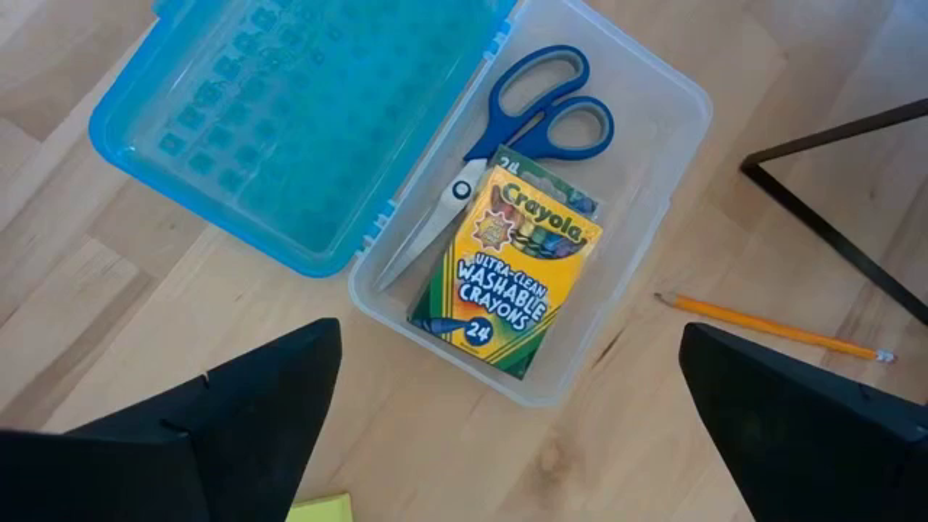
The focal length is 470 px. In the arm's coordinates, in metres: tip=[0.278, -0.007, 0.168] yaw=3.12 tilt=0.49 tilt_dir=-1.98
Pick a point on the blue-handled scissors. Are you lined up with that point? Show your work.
Blue-handled scissors: at (529, 118)
Where the gripper would land: (433, 330)
Gap right in the image: about 0.060 m
Gap up in the image: about 0.130 m
Image right, in the arm's axes = (cos(yaw), sin(yaw)) = (cos(3.12), sin(3.12)) = (-1.000, 0.022)
Image up, in the arm's axes = (-sin(yaw), cos(yaw)) = (-0.022, -1.000)
Move = gap right * image right + gap up * image up = 0.060 * (-1.000, 0.022) + 0.130 * (-0.022, -1.000) = (-0.063, -0.129) m
Target = tip + move = (0.278, -0.007) + (-0.063, -0.129) = (0.215, -0.136) m
Length of the move = sqrt((-0.063)^2 + (-0.129)^2) = 0.144 m
Lined up (within 0.02 m)? 0.144 >= 0.02, so no
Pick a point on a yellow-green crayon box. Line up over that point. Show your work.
Yellow-green crayon box: at (506, 268)
Where the gripper would land: (433, 330)
Gap right in the image: about 0.038 m
Gap up in the image: about 0.034 m
Image right, in the arm's axes = (cos(yaw), sin(yaw)) = (cos(3.12), sin(3.12)) = (-1.000, 0.022)
Image up, in the arm's axes = (-sin(yaw), cos(yaw)) = (-0.022, -1.000)
Move = gap right * image right + gap up * image up = 0.038 * (-1.000, 0.022) + 0.034 * (-0.022, -1.000) = (-0.039, -0.033) m
Target = tip + move = (0.278, -0.007) + (-0.039, -0.033) = (0.239, -0.040) m
Length of the move = sqrt((-0.039)^2 + (-0.033)^2) = 0.051 m
Lined up before the move (within 0.02 m)? 0.051 >= 0.02, so no
